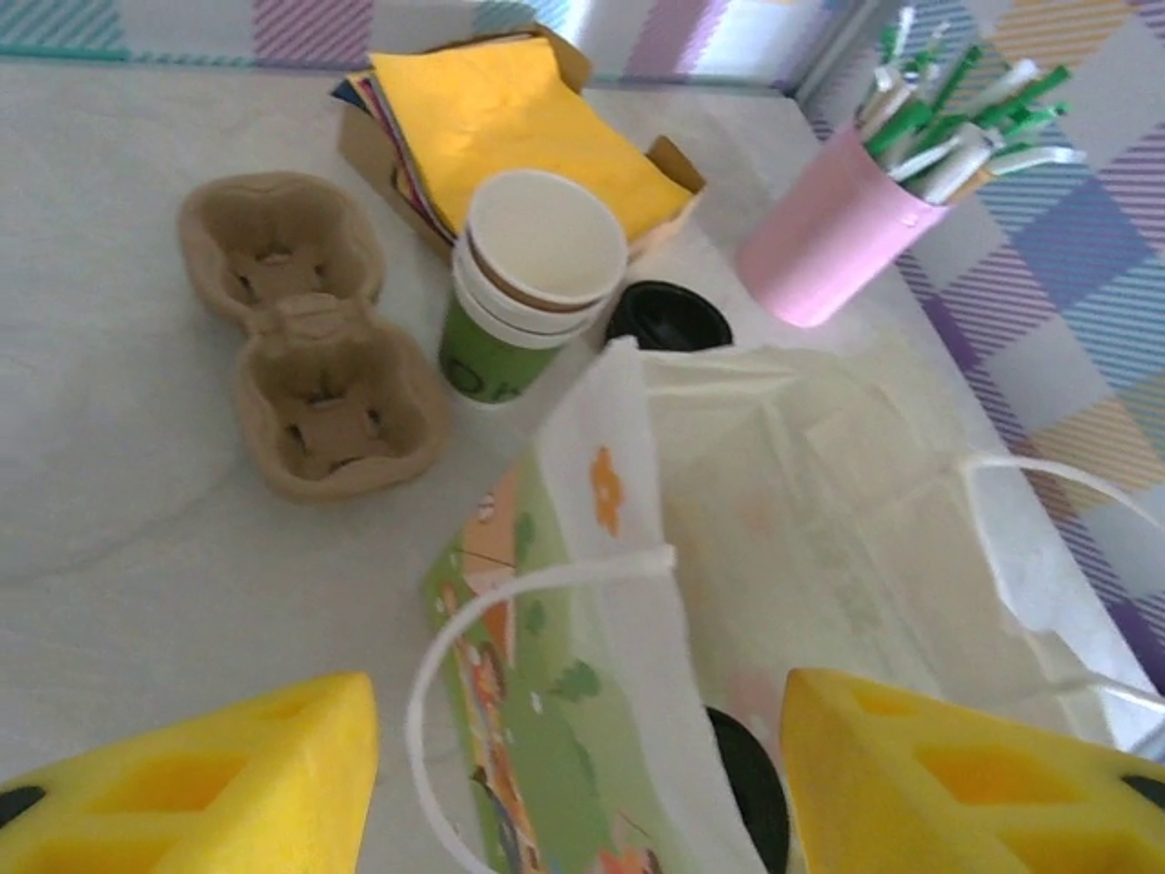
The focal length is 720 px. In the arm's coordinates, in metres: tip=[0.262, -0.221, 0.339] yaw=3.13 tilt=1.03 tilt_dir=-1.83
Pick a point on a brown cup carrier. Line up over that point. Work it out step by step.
Brown cup carrier: pixel (341, 405)
Spot straight below the gripper: (329, 817)
Offset right in the image ≈ -0.029 m
Offset up in the image ≈ 0.220 m
Image right, in the arm's axes = (cos(yaw), sin(yaw)) = (cos(3.13), sin(3.13)) = (-1.000, 0.012)
Image up, in the arm's axes = (-sin(yaw), cos(yaw)) = (-0.012, -1.000)
Move = offset right × image right + offset up × image up = -0.029 × (-1.000, 0.012) + 0.220 × (-0.012, -1.000) = (0.026, -0.220) m
New position = tip + move = (0.262, -0.221) + (0.026, -0.220) = (0.288, -0.441) m
Length of the move = √(0.026² + (-0.220)²) = 0.222 m
Lined up before moving (within 0.02 m)? 0.222 ≥ 0.02, so no
